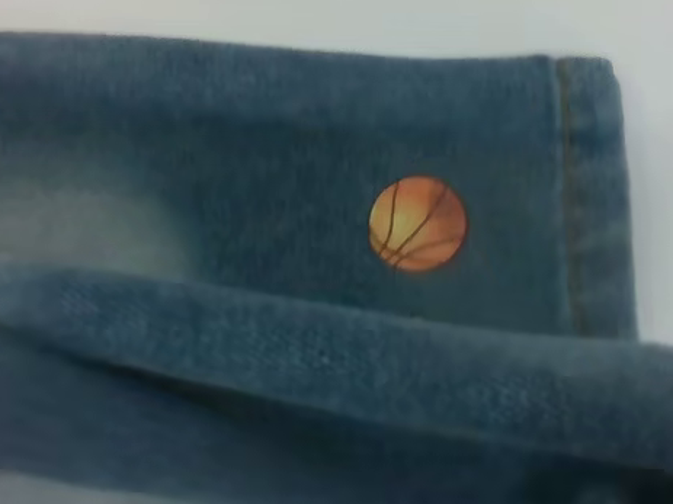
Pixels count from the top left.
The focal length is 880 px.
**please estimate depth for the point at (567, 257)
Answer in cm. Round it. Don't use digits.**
Twenty-five centimetres.

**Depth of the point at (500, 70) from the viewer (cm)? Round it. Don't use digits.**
Twenty-seven centimetres.

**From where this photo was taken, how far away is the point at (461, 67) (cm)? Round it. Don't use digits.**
Twenty-seven centimetres.

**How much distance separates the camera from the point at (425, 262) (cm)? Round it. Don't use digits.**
Twenty-five centimetres.

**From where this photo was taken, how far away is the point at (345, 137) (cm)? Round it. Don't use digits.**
Twenty-seven centimetres.

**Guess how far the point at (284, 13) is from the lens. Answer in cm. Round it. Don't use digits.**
Twenty-nine centimetres.

